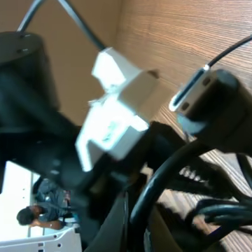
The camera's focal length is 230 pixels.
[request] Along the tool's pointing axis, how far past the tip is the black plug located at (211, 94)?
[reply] About 1.0 inches.
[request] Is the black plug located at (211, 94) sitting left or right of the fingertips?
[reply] Right.
